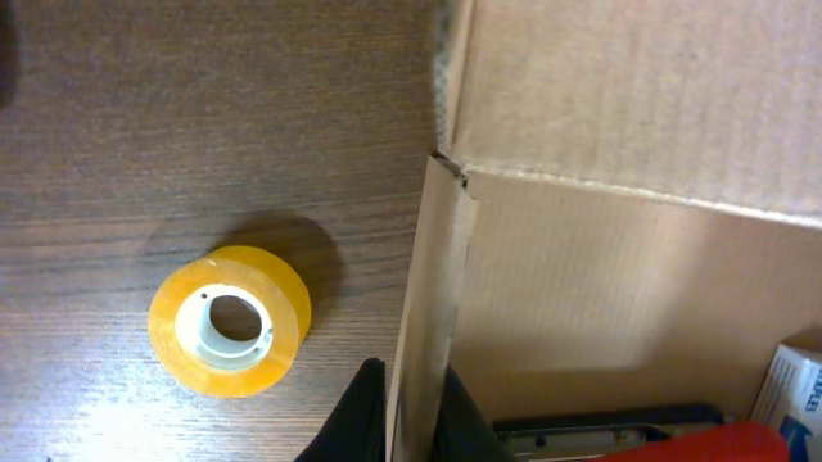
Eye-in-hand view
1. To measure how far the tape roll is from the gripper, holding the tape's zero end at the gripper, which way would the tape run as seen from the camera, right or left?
Left.
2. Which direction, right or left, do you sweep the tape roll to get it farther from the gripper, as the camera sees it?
Left.
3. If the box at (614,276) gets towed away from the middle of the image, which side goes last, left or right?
Left.
